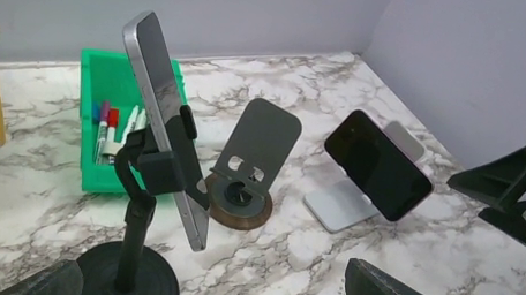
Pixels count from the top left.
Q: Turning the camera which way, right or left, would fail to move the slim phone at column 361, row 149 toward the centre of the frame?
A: Left.
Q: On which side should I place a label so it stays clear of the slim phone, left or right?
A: Left.
